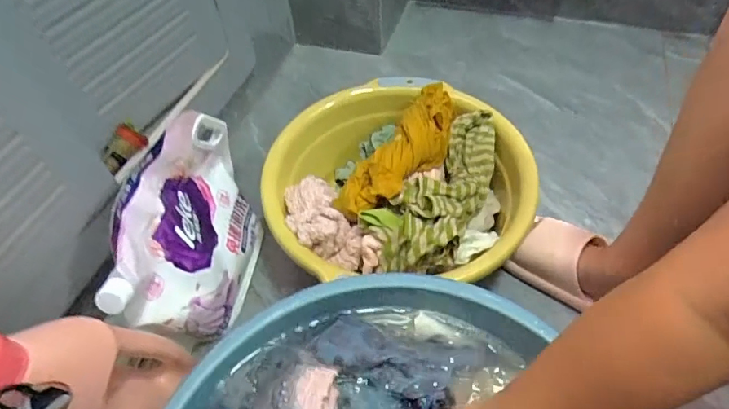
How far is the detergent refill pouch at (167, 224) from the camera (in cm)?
59.3
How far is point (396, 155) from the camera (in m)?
0.601
